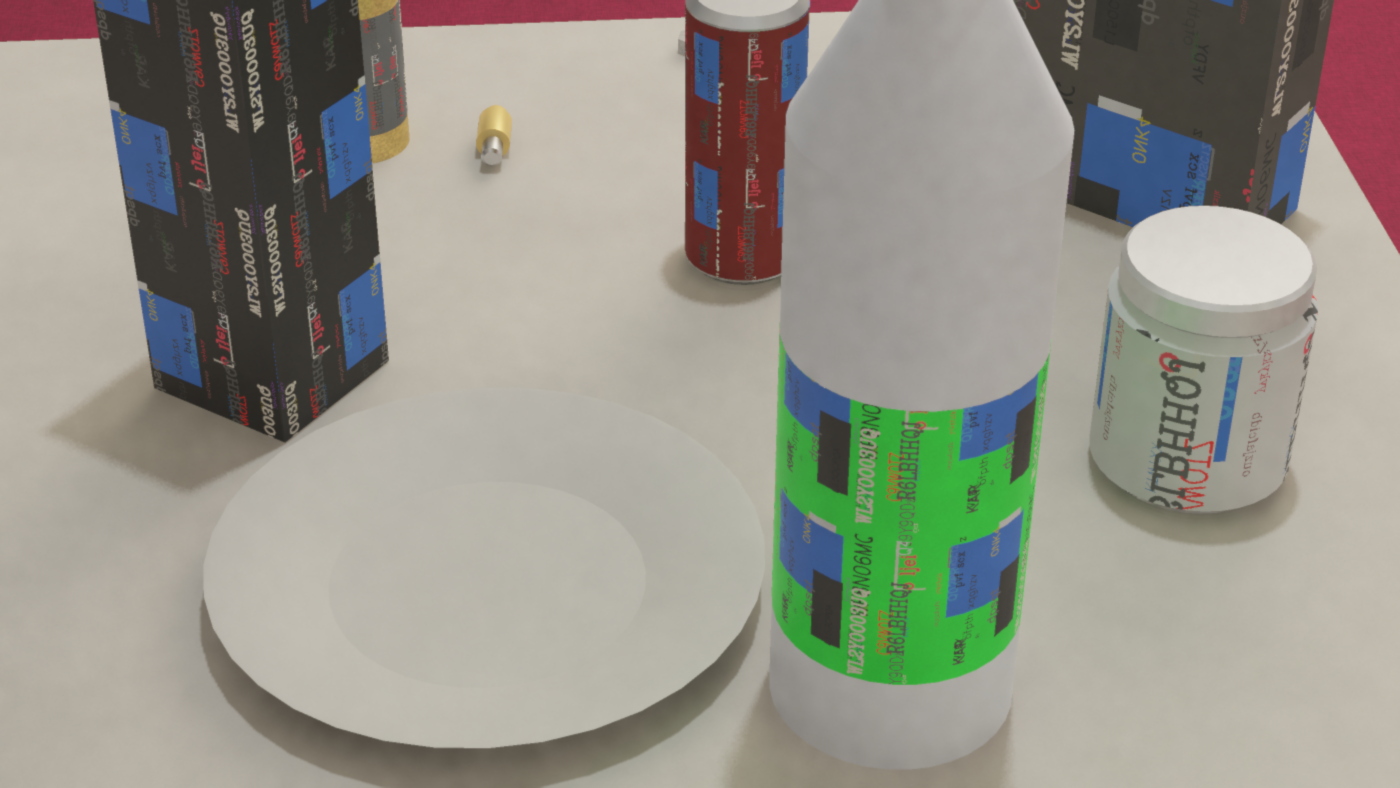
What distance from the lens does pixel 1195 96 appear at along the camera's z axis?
1.075 m

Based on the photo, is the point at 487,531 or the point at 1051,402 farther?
the point at 1051,402

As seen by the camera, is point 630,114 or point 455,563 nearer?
point 455,563

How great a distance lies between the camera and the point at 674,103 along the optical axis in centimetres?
122.4

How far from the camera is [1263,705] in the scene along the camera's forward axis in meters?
0.871

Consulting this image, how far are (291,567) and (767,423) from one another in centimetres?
21.0

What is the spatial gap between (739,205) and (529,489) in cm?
17.7

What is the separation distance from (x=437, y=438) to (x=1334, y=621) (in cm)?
35.6

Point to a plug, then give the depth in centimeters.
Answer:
[493,134], 117.2 centimeters

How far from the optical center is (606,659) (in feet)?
2.887

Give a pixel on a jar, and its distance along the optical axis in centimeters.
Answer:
(1203, 359), 91.0 centimeters

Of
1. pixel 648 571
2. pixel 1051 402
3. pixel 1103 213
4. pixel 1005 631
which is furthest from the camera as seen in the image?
pixel 1103 213

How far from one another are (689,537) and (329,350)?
7.07 inches

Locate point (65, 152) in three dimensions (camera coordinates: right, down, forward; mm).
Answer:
(-309, -118, 1182)

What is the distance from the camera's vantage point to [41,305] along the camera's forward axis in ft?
3.525

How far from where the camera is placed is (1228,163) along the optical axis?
1081mm

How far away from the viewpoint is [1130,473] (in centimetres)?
95.6

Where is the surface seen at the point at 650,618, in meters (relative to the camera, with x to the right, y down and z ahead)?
(-0.018, 0.083, 0.898)

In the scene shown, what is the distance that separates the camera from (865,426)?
2.497 feet
